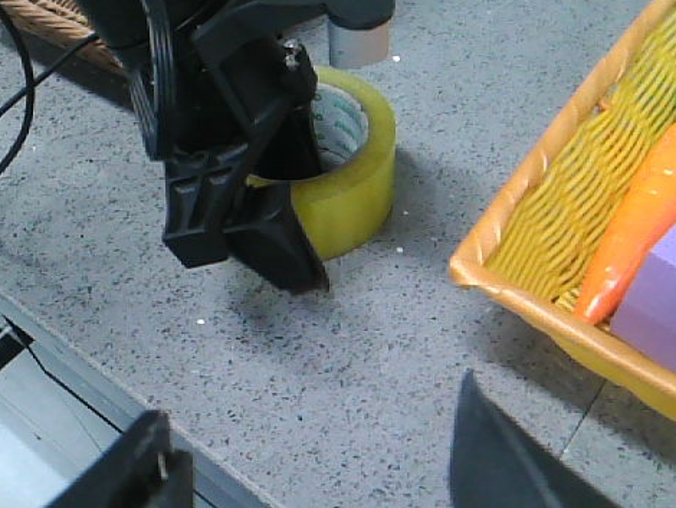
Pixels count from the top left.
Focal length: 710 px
Is the toy carrot at pixel (x=652, y=209) more distant from the camera than 500 mm? Yes or no?
Answer:
No.
Estimate depth: the tape at pixel (x=357, y=186). I need it in mm. Roughly is fine.
Answer:
Around 352 mm.
Looking at this photo, what's the depth of the point at (x=341, y=111) (mm)? Roughly is fine.
Answer:
Around 404 mm.
Determine whether the point at (x=97, y=205) is positioned at a distance of less than 820 mm from the camera. Yes or no?
Answer:
Yes.
How far back is the point at (x=617, y=135) relative to the point at (x=163, y=502), as seen by the camera (mm)? Roughly is fine.
Answer:
Around 283 mm.
If I drew a straight line from the toy carrot at pixel (x=652, y=209) to the tape at pixel (x=357, y=186), how long would it be (mm)? Roughly is fine.
Answer:
Around 141 mm.
Estimate depth: the point at (x=0, y=144). I need it in mm. Roughly is fine.
Answer:
Around 449 mm.
Need depth of the point at (x=186, y=357) from the camera. I need it in mm. Roughly is fine.
Answer:
Around 347 mm.
